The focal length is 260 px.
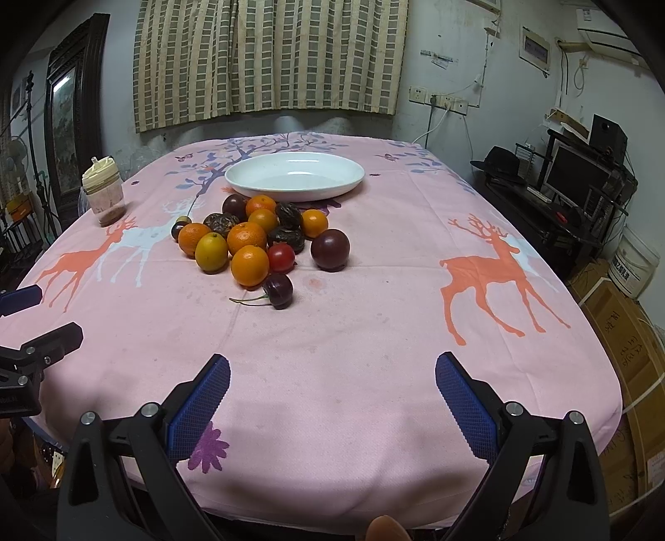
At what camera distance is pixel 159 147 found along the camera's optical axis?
1.09 m

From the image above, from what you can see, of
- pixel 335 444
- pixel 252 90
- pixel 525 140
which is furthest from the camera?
pixel 525 140

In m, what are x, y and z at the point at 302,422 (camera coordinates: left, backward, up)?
(0.020, -0.143, -0.087)

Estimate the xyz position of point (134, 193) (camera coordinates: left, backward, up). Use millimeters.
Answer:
(470, -436, 212)

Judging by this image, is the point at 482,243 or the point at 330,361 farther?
the point at 482,243

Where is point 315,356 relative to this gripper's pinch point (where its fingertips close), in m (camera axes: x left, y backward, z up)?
(0.015, -0.055, -0.017)

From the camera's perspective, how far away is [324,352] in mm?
187

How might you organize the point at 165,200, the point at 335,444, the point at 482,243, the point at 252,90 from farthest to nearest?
the point at 252,90 > the point at 165,200 > the point at 482,243 > the point at 335,444

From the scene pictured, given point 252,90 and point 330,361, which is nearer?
point 330,361

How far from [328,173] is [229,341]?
41.0 centimetres

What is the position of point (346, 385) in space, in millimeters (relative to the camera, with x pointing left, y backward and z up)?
(-9, -166, -70)

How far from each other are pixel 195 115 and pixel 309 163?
909 mm

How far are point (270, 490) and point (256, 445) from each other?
3.1 cm

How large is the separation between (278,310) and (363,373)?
0.09m

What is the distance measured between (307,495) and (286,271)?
0.20 m

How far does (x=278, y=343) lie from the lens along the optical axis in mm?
190

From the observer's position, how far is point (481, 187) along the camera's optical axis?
1204mm

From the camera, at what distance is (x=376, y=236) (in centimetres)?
32.5

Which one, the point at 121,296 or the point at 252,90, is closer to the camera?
the point at 121,296

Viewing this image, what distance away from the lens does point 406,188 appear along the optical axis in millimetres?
456

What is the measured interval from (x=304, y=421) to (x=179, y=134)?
1562 millimetres

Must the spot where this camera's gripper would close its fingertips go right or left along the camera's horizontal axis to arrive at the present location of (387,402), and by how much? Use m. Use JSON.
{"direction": "right", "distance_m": 0.034}

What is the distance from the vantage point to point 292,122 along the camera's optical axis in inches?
43.67

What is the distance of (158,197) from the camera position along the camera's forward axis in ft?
1.35

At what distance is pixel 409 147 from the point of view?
29.82 inches

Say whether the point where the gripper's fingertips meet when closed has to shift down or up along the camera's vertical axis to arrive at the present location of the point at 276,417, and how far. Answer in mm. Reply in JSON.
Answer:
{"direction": "down", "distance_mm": 49}

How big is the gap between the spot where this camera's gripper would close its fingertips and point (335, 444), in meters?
0.06
